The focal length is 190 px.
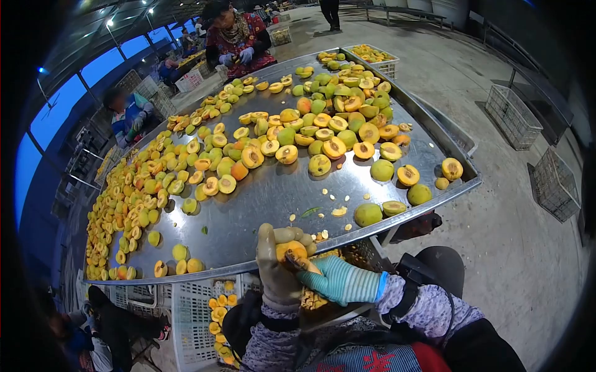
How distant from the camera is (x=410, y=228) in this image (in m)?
0.611

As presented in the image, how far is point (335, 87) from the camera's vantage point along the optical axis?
0.587m

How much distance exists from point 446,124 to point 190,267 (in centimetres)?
121.7

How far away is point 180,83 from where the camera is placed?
8.113 ft

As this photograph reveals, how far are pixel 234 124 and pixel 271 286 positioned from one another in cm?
73.0

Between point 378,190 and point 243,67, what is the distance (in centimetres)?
128.2

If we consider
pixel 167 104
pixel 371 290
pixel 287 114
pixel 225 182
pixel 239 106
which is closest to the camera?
pixel 371 290

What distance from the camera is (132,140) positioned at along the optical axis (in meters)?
1.113

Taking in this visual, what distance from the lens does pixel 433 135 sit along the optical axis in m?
0.516

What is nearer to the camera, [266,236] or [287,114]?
[266,236]

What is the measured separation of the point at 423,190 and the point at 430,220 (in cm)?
25.0

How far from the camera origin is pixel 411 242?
0.752 meters

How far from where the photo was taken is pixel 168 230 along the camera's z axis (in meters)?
0.549

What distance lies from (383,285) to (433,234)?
0.689 meters

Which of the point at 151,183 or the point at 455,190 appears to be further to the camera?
the point at 151,183

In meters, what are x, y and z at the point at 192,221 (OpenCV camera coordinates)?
(-0.373, 0.095, 0.540)

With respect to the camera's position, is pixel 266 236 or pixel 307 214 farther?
pixel 307 214

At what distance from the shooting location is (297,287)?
0.290 metres

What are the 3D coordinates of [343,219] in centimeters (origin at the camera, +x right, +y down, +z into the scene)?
(8.7, 6.6, 44.5)

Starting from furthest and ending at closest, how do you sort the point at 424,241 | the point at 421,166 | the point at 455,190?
the point at 424,241 > the point at 421,166 > the point at 455,190

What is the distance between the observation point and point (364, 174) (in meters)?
0.500

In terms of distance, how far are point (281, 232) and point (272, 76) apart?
3.466 ft

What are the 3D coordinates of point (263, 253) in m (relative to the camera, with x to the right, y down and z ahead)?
(-0.065, 0.092, 0.269)
